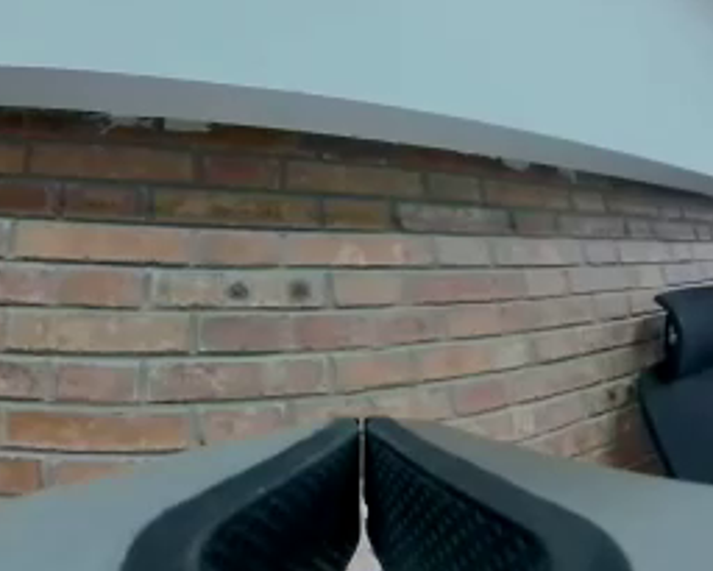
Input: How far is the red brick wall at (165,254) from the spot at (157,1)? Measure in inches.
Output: approx. 13.4 in
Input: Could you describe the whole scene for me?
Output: A closed gripper with dark, textured fingers points toward a weathered wall of reddish-brown and orange bricks, with a pale surface below on either side of the fingers. A plain, pale bluish-grey area with a grey edge runs across the top, casting a shadow on the upper rows of bricks. Part of a dark object shows at the right edge.
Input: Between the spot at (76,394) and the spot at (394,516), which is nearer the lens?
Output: the spot at (394,516)
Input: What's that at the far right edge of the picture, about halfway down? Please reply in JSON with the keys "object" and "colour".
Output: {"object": "a smooth, partly visible item with a rounded upper part, not clearly identifiable", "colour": "dark grey or black"}
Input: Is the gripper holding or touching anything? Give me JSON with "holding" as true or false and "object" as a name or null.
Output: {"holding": false, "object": null}
